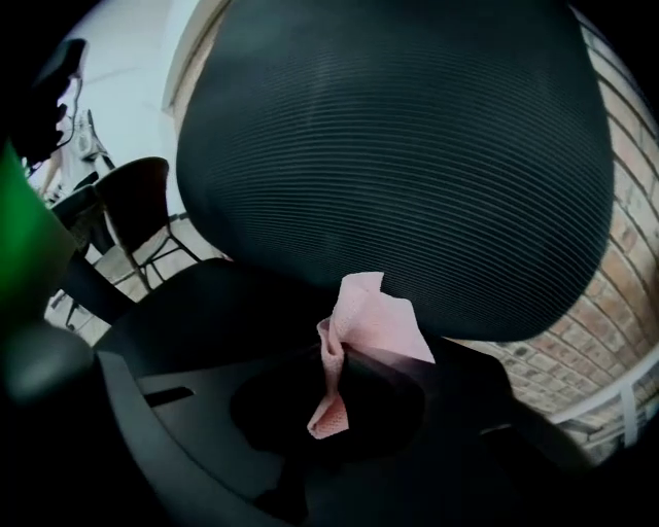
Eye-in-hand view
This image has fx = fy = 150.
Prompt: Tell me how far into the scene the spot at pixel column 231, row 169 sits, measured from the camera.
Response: 0.117 meters

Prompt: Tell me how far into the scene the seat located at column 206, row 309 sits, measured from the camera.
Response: 0.157 meters

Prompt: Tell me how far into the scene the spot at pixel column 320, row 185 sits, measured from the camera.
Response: 0.097 meters

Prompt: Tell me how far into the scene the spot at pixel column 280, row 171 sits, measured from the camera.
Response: 0.101 meters

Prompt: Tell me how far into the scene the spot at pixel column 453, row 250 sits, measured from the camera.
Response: 0.084 meters

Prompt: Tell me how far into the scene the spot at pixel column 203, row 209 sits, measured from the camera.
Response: 0.171 meters

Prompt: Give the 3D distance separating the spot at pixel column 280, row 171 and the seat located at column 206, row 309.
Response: 0.181 meters

